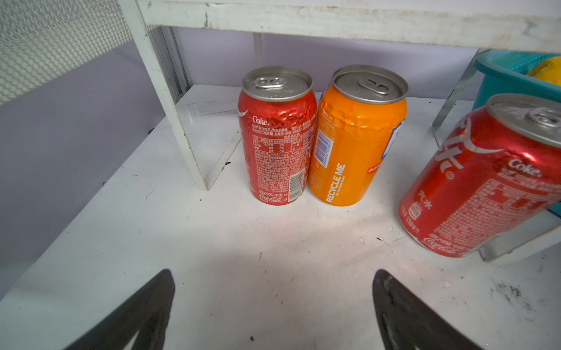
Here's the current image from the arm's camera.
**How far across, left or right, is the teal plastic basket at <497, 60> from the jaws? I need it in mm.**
229 mm to the right

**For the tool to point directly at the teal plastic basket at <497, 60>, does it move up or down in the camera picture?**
Up

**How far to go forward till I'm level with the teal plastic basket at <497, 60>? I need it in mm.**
163 mm

